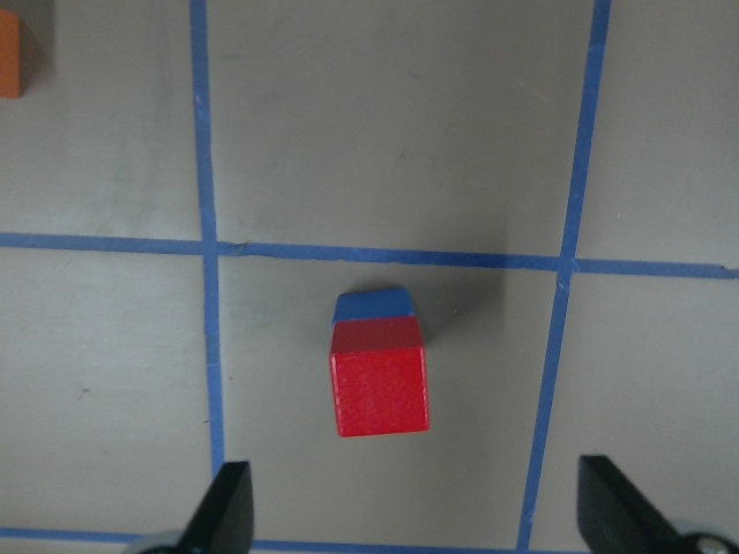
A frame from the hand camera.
### How far ahead, along the approach direction, is the red block @ <381, 390> from the gripper fingers? Measure in m. No need to be exact. Reply in plain English.
Roughly 0.12 metres ahead of the tips.

